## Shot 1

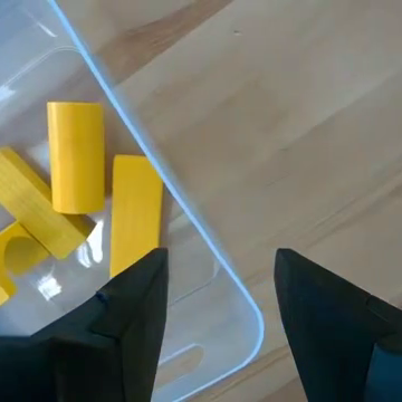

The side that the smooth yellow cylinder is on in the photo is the left.
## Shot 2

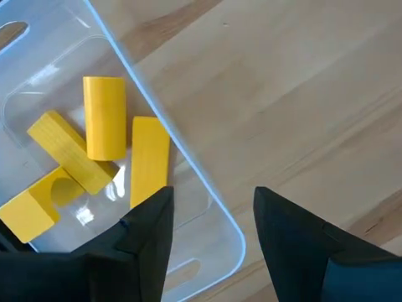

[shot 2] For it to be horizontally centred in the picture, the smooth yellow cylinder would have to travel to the right.
